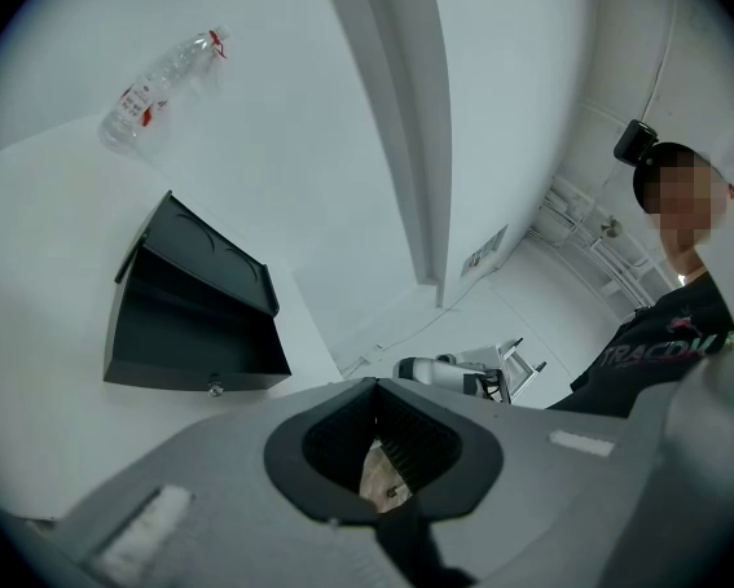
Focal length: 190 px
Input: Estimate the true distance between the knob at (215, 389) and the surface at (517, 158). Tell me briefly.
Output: About 126.9 cm, straight-line.
